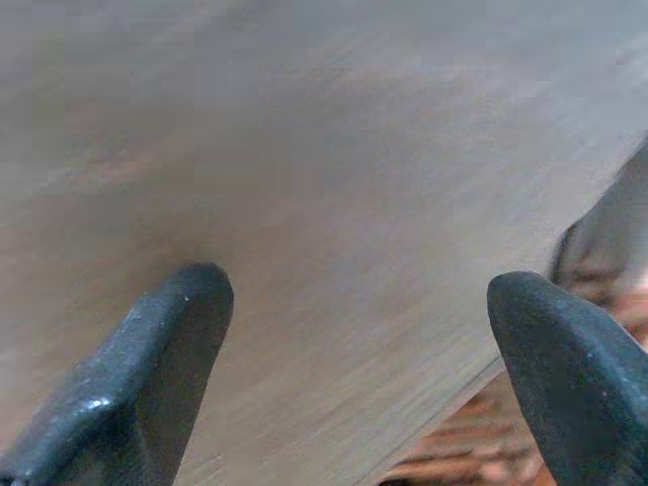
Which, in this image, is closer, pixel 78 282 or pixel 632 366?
pixel 632 366

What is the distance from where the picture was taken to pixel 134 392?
0.06 metres

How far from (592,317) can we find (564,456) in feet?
0.08

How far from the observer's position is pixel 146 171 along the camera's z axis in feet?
0.27

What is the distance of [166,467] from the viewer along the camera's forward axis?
6.7cm

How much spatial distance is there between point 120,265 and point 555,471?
9.2 centimetres

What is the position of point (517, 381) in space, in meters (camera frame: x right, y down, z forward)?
(0.040, 0.029, 0.085)

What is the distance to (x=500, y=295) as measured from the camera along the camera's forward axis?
9.3 centimetres

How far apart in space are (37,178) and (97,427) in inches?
1.90

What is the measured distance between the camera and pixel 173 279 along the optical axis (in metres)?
0.08

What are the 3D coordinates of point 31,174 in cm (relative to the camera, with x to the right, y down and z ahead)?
(-5.4, -1.2, 7.5)

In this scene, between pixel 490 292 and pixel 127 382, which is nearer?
pixel 127 382

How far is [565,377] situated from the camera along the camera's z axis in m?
0.07

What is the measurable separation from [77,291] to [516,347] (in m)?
0.09

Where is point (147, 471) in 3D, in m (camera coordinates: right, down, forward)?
(-0.027, 0.035, 0.062)

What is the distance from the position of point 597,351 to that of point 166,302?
0.07 m

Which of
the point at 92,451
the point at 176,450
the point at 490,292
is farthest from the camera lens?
the point at 490,292

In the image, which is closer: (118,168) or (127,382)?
(127,382)

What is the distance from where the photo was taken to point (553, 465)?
7.2 cm

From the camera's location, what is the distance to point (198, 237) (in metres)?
0.09

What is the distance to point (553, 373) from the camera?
0.236ft

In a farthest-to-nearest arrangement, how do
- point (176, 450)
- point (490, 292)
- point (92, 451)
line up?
point (490, 292)
point (176, 450)
point (92, 451)

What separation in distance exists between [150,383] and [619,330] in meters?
0.07
